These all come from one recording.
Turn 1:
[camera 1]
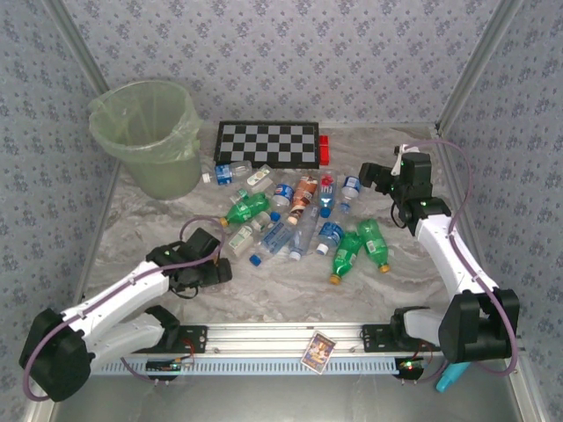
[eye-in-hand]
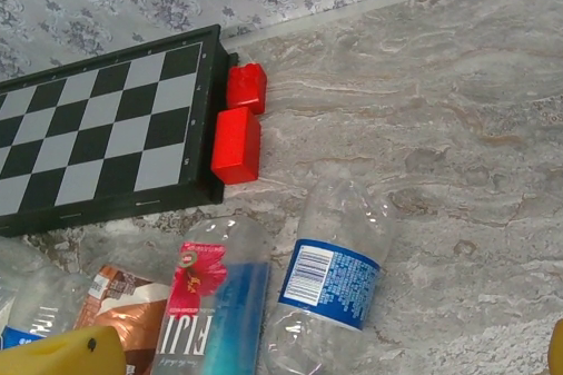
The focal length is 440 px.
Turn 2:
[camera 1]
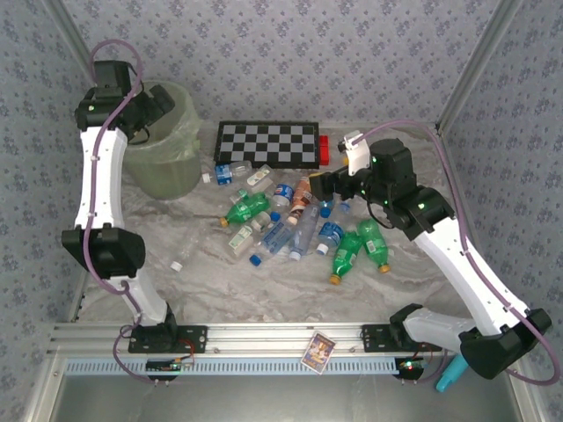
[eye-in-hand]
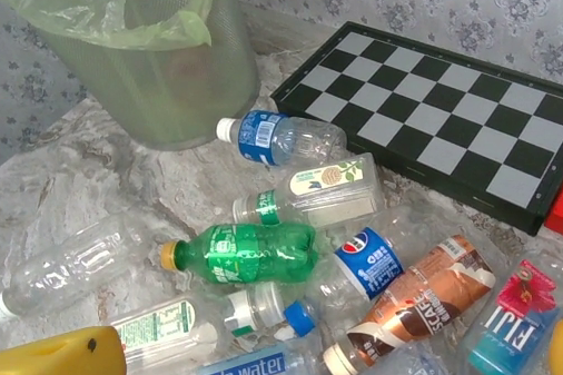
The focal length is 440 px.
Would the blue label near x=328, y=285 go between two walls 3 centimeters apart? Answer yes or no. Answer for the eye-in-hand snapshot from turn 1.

No

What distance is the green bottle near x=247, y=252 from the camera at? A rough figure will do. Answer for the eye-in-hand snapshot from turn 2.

It's 42 centimeters away.

